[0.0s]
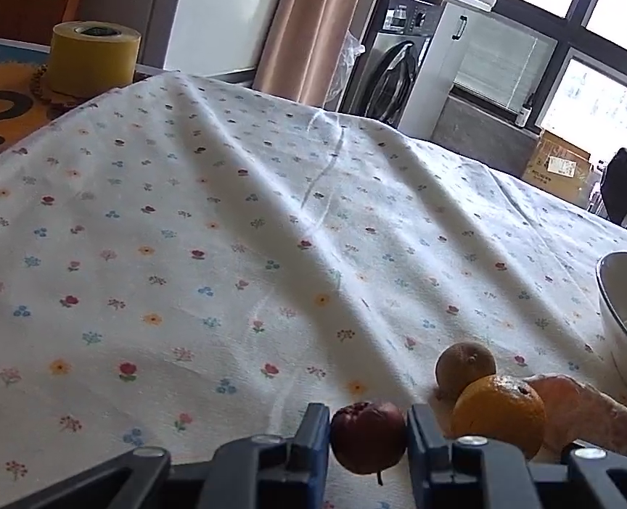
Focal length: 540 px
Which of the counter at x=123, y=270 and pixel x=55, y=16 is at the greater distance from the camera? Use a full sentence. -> Of the counter at x=123, y=270 and pixel x=55, y=16, the one farther from the camera is pixel x=55, y=16.
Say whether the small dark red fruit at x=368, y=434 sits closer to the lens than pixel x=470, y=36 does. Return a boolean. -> True
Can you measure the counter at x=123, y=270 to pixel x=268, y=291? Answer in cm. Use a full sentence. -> The segment joining the counter at x=123, y=270 and pixel x=268, y=291 has a length of 6.9 cm.
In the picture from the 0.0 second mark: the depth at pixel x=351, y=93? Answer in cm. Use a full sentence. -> Looking through the camera, pixel x=351, y=93 is about 169.6 cm away.
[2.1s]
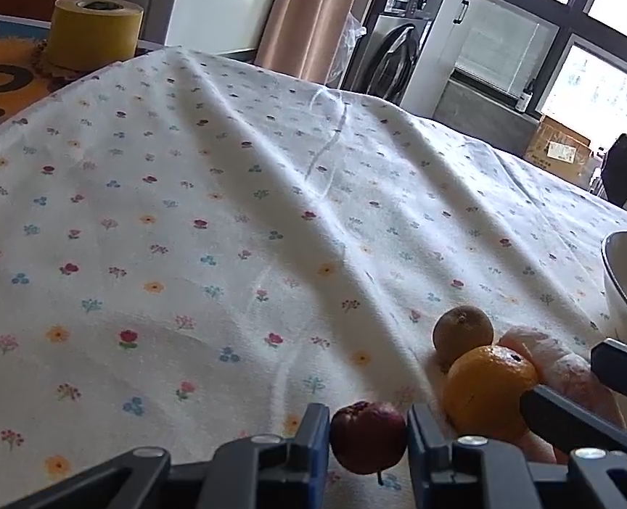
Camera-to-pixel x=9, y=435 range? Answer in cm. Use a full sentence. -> Pixel x=9, y=435 has a depth from the camera of 14.1 cm.
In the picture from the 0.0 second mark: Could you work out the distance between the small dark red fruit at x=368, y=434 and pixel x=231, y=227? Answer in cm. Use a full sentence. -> distance from the small dark red fruit at x=368, y=434 to pixel x=231, y=227 is roughly 18.1 cm
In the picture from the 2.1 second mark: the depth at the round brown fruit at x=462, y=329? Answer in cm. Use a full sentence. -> The depth of the round brown fruit at x=462, y=329 is 22.2 cm.
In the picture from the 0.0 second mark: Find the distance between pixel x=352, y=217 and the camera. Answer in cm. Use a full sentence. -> Along the camera's viewing axis, pixel x=352, y=217 is 35.0 cm out.
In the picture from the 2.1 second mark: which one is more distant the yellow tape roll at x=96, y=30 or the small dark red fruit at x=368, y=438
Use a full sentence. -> Measured from the camera, the farther of the yellow tape roll at x=96, y=30 and the small dark red fruit at x=368, y=438 is the yellow tape roll.
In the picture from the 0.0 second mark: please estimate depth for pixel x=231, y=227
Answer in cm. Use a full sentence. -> The z-distance from the camera to pixel x=231, y=227 is 29.5 cm.
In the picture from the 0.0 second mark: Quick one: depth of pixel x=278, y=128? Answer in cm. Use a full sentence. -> Along the camera's viewing axis, pixel x=278, y=128 is 45.2 cm out.
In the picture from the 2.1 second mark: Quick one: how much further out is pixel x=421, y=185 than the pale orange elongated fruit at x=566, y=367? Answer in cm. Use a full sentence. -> Relative to the pale orange elongated fruit at x=566, y=367, pixel x=421, y=185 is further back by 21.0 cm.
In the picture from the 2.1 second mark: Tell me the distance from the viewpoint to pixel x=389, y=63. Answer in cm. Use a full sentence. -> Along the camera's viewing axis, pixel x=389, y=63 is 184.3 cm out.
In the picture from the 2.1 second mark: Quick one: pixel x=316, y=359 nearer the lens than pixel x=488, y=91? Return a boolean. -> True
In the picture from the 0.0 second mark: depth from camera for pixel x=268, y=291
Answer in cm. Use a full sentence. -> The distance from the camera to pixel x=268, y=291 is 25.7 cm.
